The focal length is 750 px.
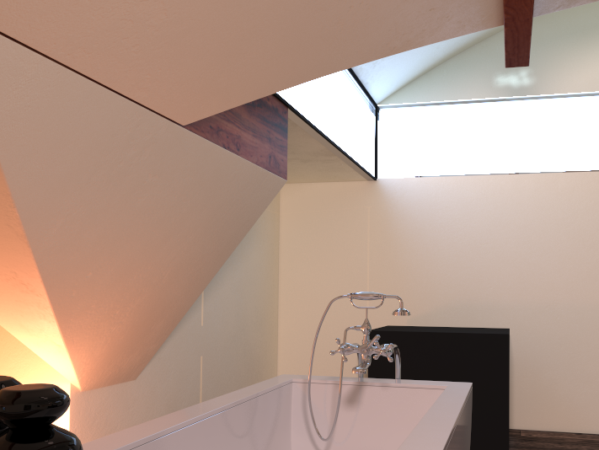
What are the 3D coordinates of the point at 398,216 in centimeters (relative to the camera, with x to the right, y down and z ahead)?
(78, -6, 592)

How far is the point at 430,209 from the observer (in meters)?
5.86

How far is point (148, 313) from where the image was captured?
3.31 meters

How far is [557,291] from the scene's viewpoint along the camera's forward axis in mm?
5538

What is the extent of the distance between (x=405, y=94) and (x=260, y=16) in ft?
13.3

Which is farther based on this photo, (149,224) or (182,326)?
(182,326)

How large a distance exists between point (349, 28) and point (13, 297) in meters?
1.44

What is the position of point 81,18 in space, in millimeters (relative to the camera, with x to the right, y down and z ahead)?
(-493, -466, 1713)

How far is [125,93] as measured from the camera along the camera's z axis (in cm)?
210

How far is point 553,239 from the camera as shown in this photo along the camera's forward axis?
220 inches

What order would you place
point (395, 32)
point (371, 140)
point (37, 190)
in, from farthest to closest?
point (371, 140)
point (395, 32)
point (37, 190)

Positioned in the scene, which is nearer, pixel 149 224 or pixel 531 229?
pixel 149 224

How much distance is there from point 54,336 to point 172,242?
59 cm

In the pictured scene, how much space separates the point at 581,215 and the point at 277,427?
141 inches

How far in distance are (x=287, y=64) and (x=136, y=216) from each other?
0.74 meters

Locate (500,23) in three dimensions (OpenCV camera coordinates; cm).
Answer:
(78, -79, 299)

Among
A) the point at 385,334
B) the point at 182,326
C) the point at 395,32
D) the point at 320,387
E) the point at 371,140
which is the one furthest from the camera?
the point at 371,140

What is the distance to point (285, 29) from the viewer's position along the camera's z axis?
2243 mm

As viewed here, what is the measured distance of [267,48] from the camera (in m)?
2.30

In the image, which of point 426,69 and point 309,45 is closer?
point 309,45

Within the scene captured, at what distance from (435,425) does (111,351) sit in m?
1.74

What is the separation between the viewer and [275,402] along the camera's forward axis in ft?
9.21

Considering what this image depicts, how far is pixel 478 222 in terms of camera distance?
5.74m
